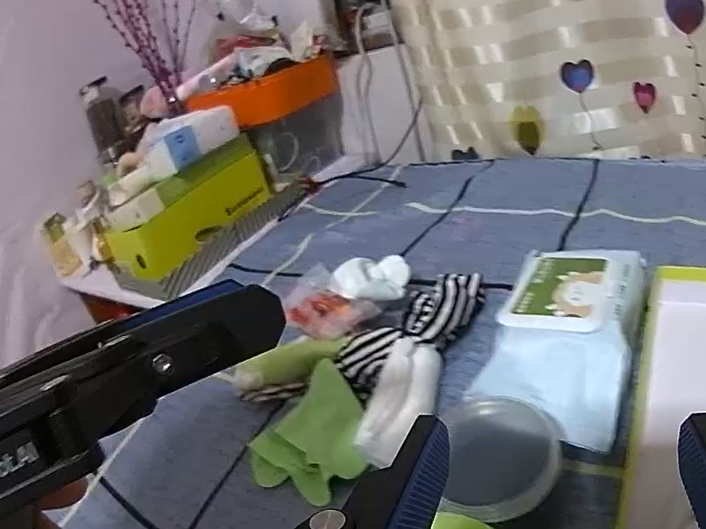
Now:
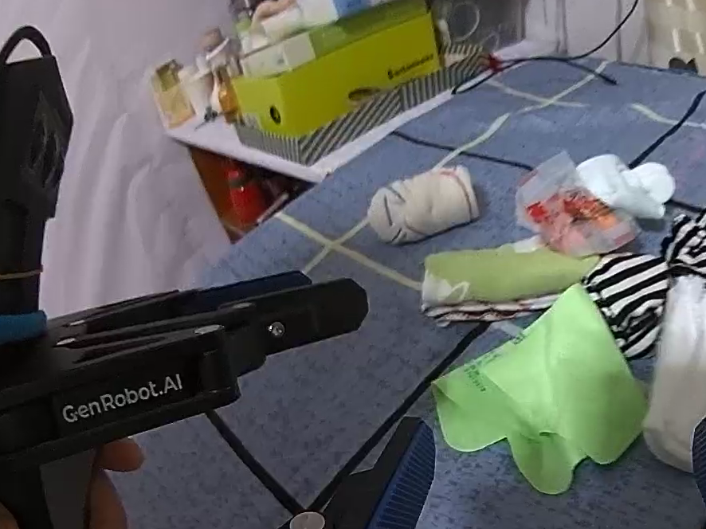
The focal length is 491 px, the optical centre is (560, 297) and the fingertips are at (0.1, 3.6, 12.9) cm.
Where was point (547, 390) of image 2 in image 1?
[314, 437]
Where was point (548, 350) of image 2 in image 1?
[313, 410]
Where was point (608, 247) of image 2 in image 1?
[345, 328]
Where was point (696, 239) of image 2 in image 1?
[422, 307]
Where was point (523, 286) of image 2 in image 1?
[301, 368]
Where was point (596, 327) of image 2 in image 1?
[342, 388]
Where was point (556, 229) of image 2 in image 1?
[312, 322]
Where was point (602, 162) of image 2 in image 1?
[352, 265]
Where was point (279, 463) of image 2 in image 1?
[160, 516]
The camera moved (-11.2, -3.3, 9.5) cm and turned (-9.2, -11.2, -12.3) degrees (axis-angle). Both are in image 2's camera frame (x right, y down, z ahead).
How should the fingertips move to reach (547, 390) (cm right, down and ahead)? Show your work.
In image 1: (314, 437)
Lens distortion: too large to triangulate
Depth by eye ≈ 23.5 cm
Right of the camera = (x - centre x) * depth / focal length = (547 - 560) * 23.5 / 491 = -0.6 cm
Down from the camera = (y - centre y) * depth / focal length = (390 - 297) * 23.5 / 491 = 4.5 cm
From the fingertips = (right, down, depth) - fingertips = (-0.6, 4.5, 23.5) - (0.1, 3.6, 12.9) = (-0.7, 0.9, 10.6) cm
Between the fingers? no
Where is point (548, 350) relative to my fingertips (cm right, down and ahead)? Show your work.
In image 1: (313, 410)
Lens distortion: too large to triangulate
Depth by eye ≈ 24.8 cm
Right of the camera = (x - centre x) * depth / focal length = (548 - 560) * 24.8 / 491 = -0.6 cm
Down from the camera = (y - centre y) * depth / focal length = (350 - 297) * 24.8 / 491 = 2.7 cm
From the fingertips = (right, down, depth) - fingertips = (-0.6, 2.7, 24.8) - (0.1, 3.6, 12.9) = (-0.7, -0.9, 11.9) cm
Between the fingers? no
